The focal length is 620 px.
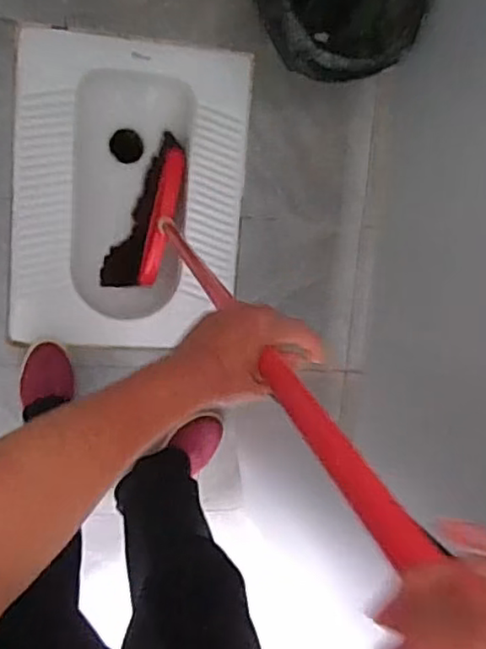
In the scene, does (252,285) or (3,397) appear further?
(252,285)

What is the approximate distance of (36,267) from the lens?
121.4 centimetres

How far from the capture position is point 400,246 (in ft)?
4.316

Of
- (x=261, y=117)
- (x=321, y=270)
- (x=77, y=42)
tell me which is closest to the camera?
(x=77, y=42)

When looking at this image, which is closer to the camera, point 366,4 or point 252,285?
point 366,4

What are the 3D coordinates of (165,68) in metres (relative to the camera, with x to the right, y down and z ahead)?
(-0.150, -0.496, 1.189)

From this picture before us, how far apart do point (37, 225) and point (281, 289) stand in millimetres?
527

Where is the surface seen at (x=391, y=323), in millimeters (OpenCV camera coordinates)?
(321, -3, 1369)

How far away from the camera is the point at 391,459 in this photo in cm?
139.0

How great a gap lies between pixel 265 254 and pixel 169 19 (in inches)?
20.65

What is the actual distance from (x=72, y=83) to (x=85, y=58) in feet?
0.166

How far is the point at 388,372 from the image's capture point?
138.3 centimetres

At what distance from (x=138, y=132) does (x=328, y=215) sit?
445 mm

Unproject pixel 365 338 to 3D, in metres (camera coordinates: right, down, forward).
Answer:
(0.273, 0.029, 1.404)

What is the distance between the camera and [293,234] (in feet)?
4.425

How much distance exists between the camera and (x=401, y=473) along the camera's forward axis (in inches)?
54.35

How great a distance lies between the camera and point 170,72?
1.186 m

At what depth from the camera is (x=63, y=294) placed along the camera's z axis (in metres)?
1.238

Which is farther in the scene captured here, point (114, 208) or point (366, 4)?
point (114, 208)

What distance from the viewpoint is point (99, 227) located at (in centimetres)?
132.4

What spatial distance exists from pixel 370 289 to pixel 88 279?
0.614 meters

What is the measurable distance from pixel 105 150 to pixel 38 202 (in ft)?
0.647

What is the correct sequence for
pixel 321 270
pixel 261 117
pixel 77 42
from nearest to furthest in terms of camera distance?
pixel 77 42 < pixel 261 117 < pixel 321 270
